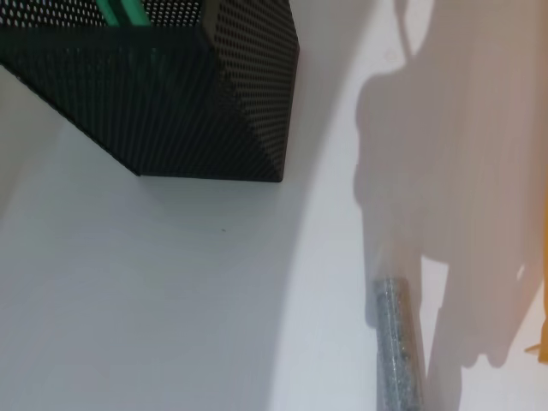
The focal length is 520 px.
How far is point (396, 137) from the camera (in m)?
0.224
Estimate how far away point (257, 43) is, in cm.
17.7
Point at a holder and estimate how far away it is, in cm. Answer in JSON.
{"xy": [172, 94], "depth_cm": 16.2}
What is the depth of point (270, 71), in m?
0.196
